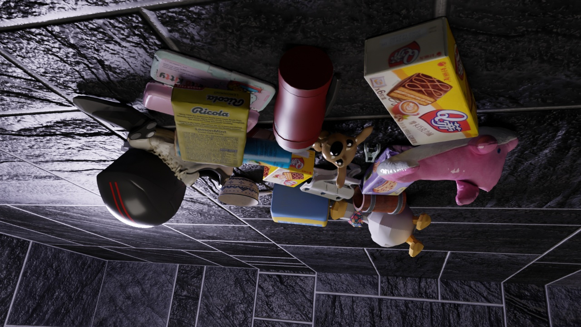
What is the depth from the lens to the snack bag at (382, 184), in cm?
91.6
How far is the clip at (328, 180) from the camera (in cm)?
102.1
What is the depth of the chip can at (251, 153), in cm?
83.4
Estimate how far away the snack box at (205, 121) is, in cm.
71.7
